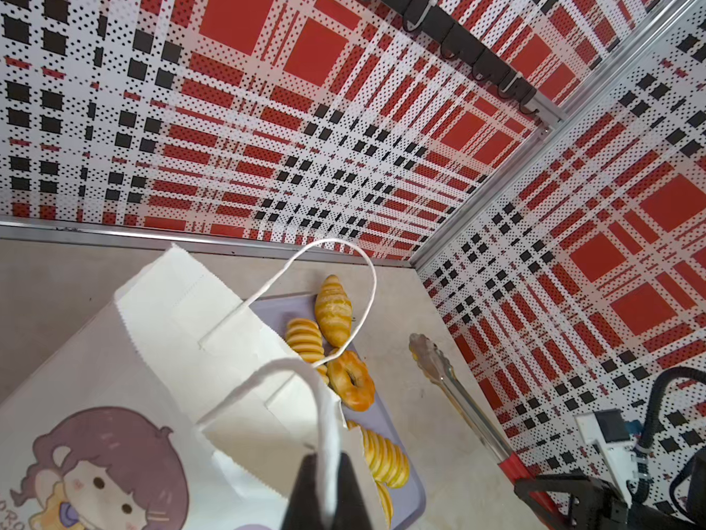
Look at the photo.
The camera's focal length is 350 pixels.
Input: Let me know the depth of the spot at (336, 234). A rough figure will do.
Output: 841 millimeters.
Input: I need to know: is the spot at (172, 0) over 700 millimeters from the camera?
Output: No.
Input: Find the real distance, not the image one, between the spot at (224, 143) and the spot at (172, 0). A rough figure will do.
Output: 189 millimeters.
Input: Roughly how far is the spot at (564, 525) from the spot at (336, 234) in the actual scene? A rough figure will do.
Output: 613 millimeters.
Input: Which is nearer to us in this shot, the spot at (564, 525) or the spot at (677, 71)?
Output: The spot at (564, 525).
